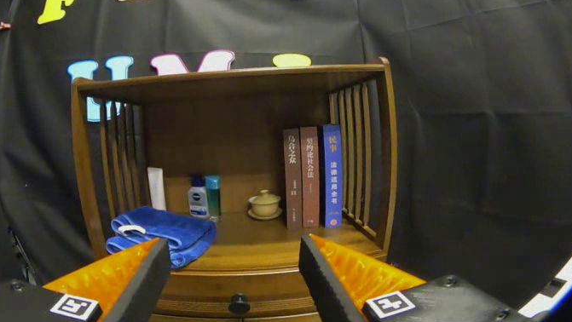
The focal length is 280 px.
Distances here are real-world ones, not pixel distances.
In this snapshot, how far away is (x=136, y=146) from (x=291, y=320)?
2.093ft

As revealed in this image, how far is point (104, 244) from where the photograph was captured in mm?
429

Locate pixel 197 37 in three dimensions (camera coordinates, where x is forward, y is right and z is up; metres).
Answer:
(1.012, -0.358, 0.586)

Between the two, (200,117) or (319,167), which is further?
(200,117)

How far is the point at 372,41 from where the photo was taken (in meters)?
1.148

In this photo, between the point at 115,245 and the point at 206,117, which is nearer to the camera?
the point at 115,245

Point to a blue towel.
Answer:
[158, 233]

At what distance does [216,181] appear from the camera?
2.232ft

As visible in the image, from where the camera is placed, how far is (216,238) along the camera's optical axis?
23.36 inches

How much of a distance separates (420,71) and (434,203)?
59.3cm

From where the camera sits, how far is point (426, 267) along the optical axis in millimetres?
1008

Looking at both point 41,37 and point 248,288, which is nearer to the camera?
point 248,288

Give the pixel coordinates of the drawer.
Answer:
[239,293]

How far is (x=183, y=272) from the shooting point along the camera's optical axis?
43.8 centimetres

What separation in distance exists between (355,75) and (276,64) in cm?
70.5

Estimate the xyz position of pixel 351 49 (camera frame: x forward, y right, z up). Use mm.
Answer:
(1165, 321, 567)

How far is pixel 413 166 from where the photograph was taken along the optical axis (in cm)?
106.7

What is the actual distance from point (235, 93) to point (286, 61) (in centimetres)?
56.7

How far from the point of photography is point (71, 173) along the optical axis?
94.2cm

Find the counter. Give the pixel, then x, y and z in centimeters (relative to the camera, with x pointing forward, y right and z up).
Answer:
[273,245], at (55.8, -2.0, -20.3)
